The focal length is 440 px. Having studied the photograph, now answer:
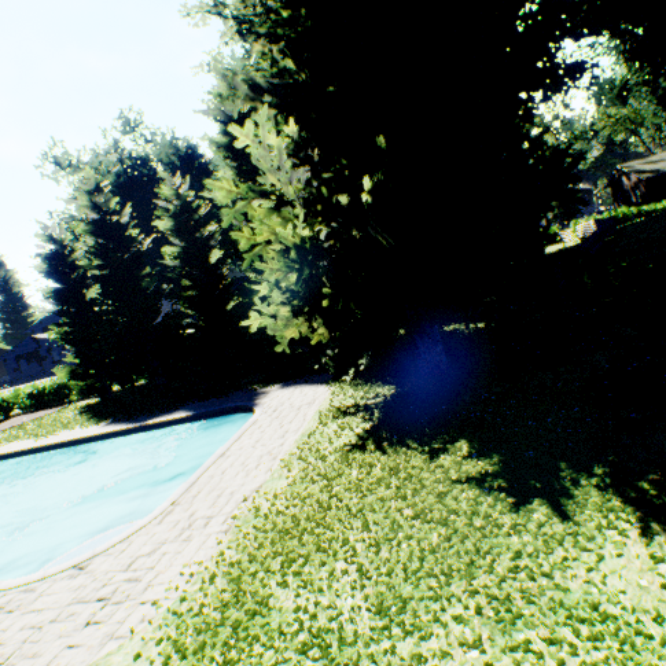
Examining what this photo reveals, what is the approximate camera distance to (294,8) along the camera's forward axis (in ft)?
40.1

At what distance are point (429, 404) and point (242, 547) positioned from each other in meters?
6.36

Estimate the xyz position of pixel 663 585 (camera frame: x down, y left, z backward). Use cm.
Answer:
(286, -376, -495)

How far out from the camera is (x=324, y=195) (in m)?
12.5

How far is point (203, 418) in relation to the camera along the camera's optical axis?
19176mm

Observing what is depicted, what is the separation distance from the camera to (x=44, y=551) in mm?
15902

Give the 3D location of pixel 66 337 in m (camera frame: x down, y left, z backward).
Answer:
(0.26, 17.15, -28.82)

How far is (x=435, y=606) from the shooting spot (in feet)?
18.6

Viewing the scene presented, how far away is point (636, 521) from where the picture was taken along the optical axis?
19.8 ft

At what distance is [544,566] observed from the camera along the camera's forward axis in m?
5.77

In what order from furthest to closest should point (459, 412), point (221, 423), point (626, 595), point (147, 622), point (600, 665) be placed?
point (221, 423) → point (459, 412) → point (147, 622) → point (626, 595) → point (600, 665)

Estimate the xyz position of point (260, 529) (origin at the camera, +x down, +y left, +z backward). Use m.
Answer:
(3.77, 1.38, -8.55)

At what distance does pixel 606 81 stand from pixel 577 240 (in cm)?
1573

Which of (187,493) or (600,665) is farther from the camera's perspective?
(187,493)

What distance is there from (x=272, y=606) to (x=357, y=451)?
15.1ft

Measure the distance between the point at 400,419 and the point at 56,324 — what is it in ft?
85.3

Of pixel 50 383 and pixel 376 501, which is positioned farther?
pixel 50 383

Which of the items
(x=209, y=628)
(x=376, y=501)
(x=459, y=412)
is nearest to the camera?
(x=209, y=628)

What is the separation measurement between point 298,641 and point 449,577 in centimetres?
214

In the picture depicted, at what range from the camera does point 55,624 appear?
764 cm

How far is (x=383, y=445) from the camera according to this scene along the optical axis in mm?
10631

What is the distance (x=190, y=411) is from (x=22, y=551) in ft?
24.7

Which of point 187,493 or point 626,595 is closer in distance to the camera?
point 626,595
